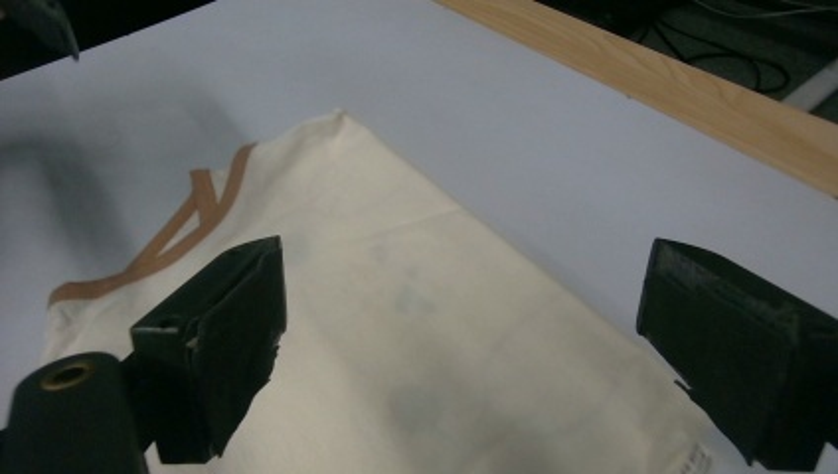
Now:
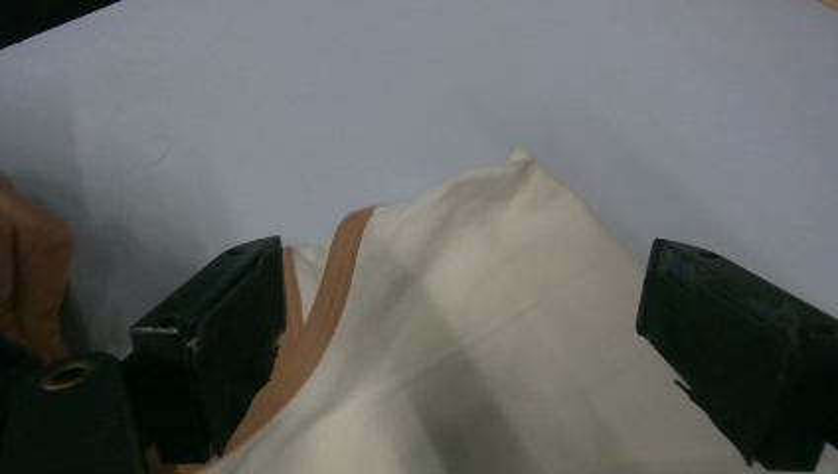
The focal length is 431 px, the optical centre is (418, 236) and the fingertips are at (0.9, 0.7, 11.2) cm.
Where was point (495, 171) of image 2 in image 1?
[323, 118]
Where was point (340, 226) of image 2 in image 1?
[236, 155]
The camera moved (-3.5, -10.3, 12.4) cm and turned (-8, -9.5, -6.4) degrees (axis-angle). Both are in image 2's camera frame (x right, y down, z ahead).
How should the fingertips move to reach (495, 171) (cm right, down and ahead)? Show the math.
Match in image 1: (323, 118)
Lens distortion: small
Without the rotation = (323, 118) rotated by (8, 9.5, 6.4) degrees = (410, 47)
Parallax in y = 47 − 171 = -124 px
Pixels from centre = 47 − 236 = -189 px
Depth = (focal length × move down − pixels from centre × move ahead) / parallax = (431 × (-10.3) − (-189) × 12.4) / (-124) = (-4439.3 − (-2343.6)) / (-124) = -2095.7 / (-124) = 16.9 cm
Right of the camera = (x − centre x) × depth / focal length = (495 − 418) × 16.9 / 431 = 3.0 cm
Down from the camera = (y − centre y) × depth / focal length = (171 − 236) × 16.9 / 431 = -2.5 cm
Offset = (right, down, depth) − fingertips = (3.0, -2.5, 16.9) − (0.9, 0.7, 11.2) = (2.1, -3.2, 5.7) cm
If I closed now, would that point be between the fingertips? no
